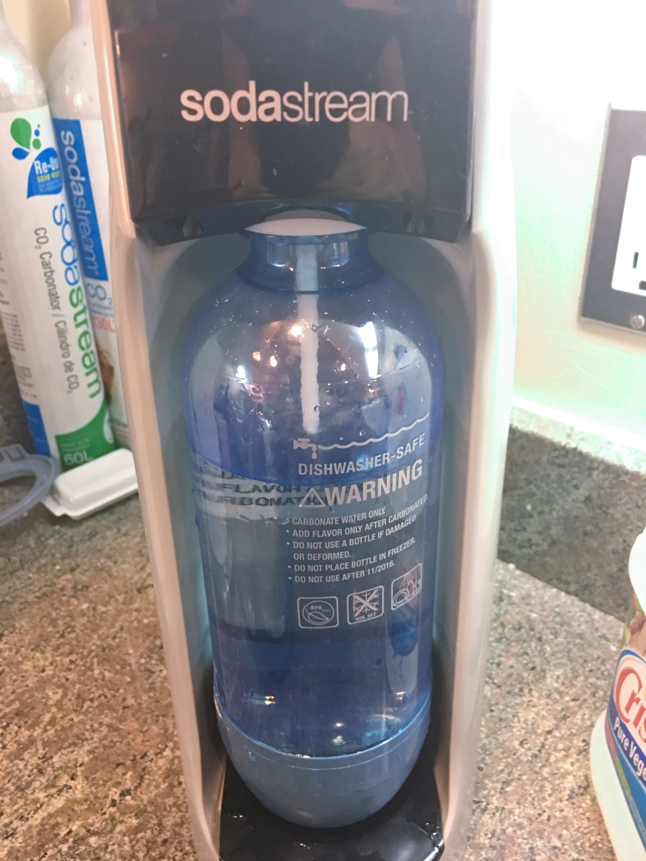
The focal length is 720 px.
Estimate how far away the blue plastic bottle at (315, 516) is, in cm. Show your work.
Endpoints: (311, 209), (311, 826)
True span ≈ 22.2 cm
Span in pixels = 826 - 209 = 617 px
Depth = focal length · true span / span in pixels = 720 · 22.2 / 617 = 25.9 cm
